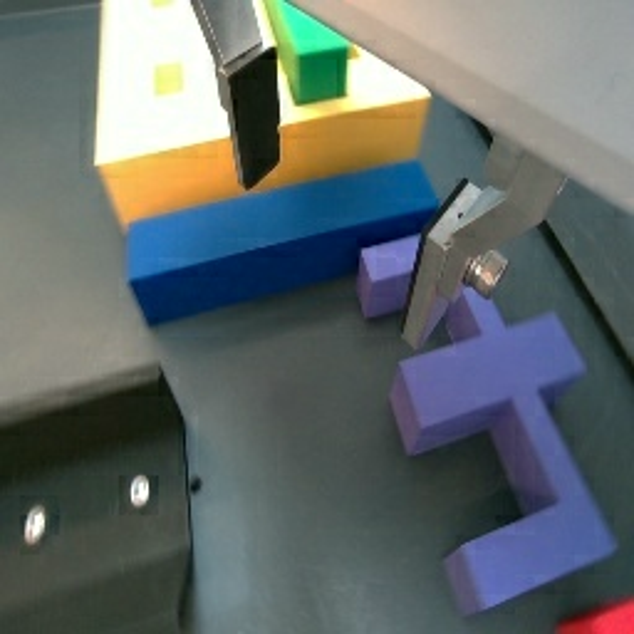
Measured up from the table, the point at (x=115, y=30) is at 5 cm.
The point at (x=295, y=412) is 0 cm above the table.
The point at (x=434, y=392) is 3 cm above the table.
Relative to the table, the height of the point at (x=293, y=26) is 8 cm.
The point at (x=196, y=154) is 5 cm above the table.
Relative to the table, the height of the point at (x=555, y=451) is 3 cm.
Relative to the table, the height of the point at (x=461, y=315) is 2 cm.
